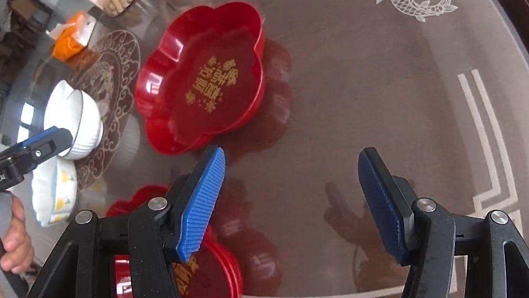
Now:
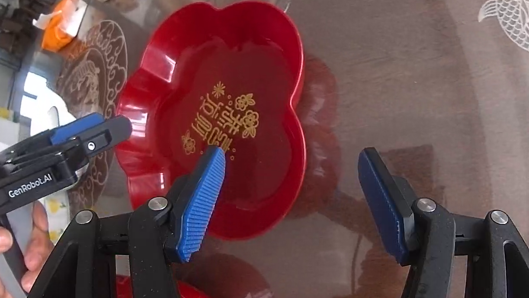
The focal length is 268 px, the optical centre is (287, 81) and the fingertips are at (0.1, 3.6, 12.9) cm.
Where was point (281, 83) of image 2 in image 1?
[252, 51]
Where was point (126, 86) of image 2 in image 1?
[143, 68]
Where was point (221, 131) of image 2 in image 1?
[213, 85]
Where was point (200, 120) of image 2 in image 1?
[199, 81]
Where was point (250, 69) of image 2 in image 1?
[233, 45]
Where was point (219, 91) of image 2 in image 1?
[212, 61]
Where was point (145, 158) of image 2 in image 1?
[157, 110]
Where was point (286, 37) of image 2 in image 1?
[255, 21]
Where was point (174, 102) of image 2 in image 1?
[180, 74]
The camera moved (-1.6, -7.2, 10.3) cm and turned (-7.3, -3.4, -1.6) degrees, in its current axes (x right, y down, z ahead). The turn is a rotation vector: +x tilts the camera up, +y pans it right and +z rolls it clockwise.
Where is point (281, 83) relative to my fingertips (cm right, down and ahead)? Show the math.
Match in image 1: (252, 51)
Lens distortion: small
Corrected for the turn = (252, 51) rotated by (7.3, 3.4, 1.6) degrees = (269, 15)
Shift in y = 15 - 83 = -68 px
Pixels from centre = 15 - 81 = -66 px
Depth = (focal length * move down - pixels from centre * move ahead) / shift = (268 * (-7.2) - (-66) * 10.3) / (-68) = (-1929.6 - (-679.8)) / (-68) = -1249.8 / (-68) = 18.4 cm
Right of the camera = (x - centre x) * depth / focal length = (281 - 287) * 18.4 / 268 = -0.4 cm
Down from the camera = (y - centre y) * depth / focal length = (83 - 81) * 18.4 / 268 = 0.1 cm
Offset = (right, down, depth) - fingertips = (-0.4, 0.1, 18.4) - (0.1, 3.6, 12.9) = (-0.5, -3.5, 5.5) cm
If I closed now, would that point be between the fingertips? no
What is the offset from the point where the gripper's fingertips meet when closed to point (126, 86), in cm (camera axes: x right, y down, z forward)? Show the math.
Match in image 1: (143, 68)
Lens distortion: too large to triangulate
Depth by eye: about 20.4 cm
Right of the camera: about -14.2 cm
Down from the camera: about 0.4 cm
Offset = (right, down, depth) - fingertips = (-14.2, 0.4, 20.4) - (0.1, 3.6, 12.9) = (-14.3, -3.2, 7.5) cm
If I closed now, would that point be between the fingertips? no
